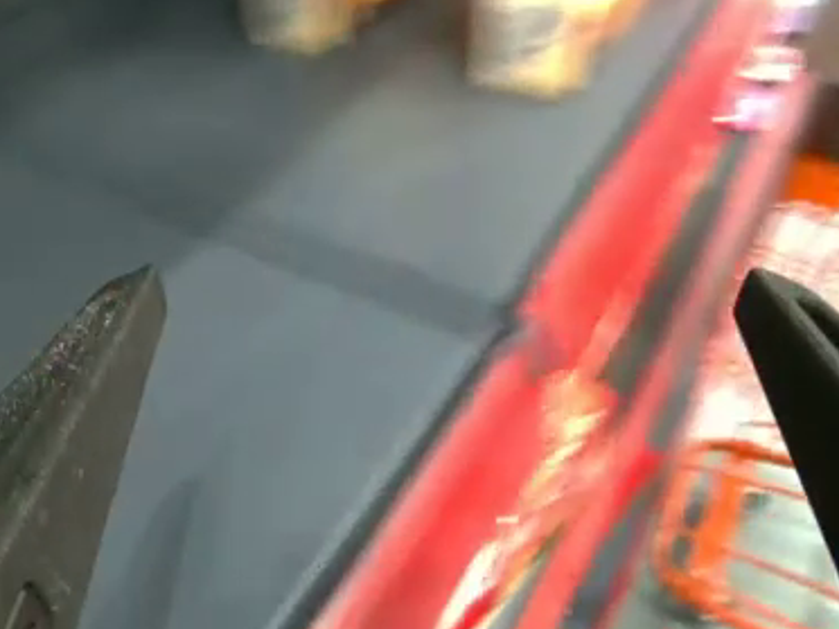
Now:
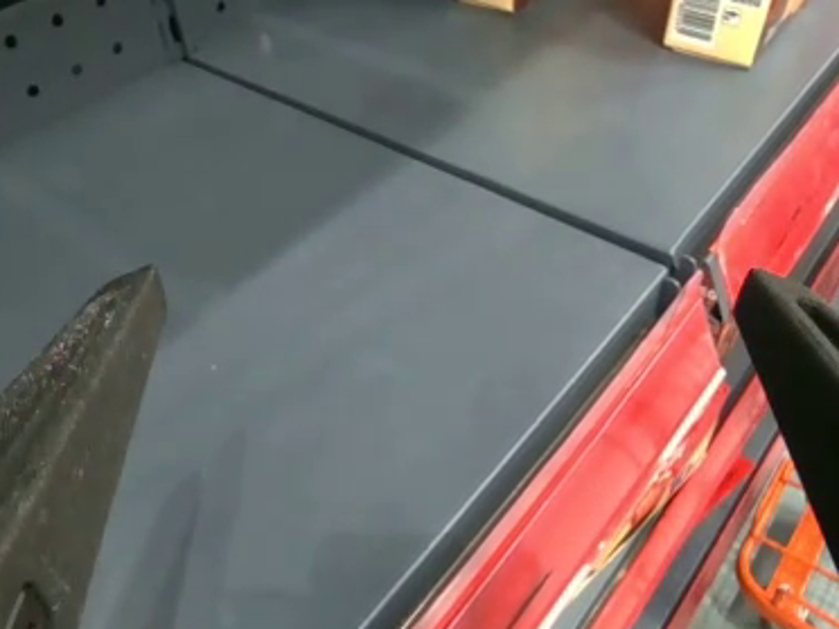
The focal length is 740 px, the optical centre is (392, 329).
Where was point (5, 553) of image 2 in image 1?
on the gripper
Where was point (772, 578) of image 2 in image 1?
[688, 564]
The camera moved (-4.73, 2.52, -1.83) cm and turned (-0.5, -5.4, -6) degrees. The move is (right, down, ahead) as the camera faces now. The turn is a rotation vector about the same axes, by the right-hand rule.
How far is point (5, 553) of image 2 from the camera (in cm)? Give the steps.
Match in image 1: it moves with the camera, so can't triangulate
Estimated depth ≈ 7.4 cm
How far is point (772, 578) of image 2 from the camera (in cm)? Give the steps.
Match in image 1: (688, 564)
Lens distortion: small
With the camera's turn undone = (688, 564) rotated by (0.5, 5.4, 6) degrees = (744, 601)
Disparity in x = 744 - 772 = -28 px
Pixels from centre = 744 - 392 = 352 px
Depth = (focal length * move right - pixels from centre * move ahead) / disparity = (740 * (-4.73) - 352 * (-1.83)) / (-28) = (-3500.2 - (-644.16)) / (-28) = -2856.04 / (-28) = 102.0 cm
